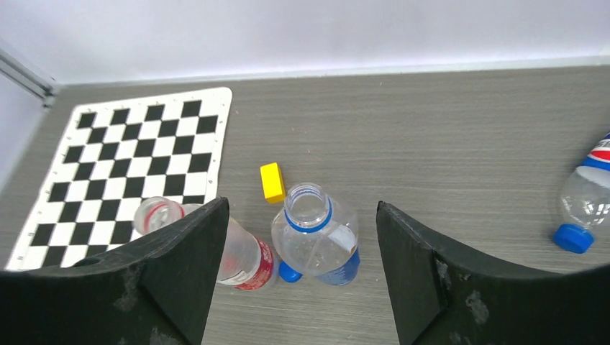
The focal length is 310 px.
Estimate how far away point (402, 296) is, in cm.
10.7
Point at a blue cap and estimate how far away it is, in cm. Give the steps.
Position in the image: (572, 237)
Opposite edges: (567, 250), (579, 226)
Span in pixels = sqrt((579 - 567)**2 + (250 - 226)**2) = 27 px
Physical span ~ 2.9 cm
Distance from the camera = focal length * physical span / span in pixels = 310 * 2.9 / 27 = 33.3 cm
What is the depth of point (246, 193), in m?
0.460
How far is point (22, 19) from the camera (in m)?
0.517
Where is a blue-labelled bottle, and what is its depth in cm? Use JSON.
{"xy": [585, 192], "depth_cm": 36.3}
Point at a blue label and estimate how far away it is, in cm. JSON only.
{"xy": [339, 276], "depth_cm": 28.1}
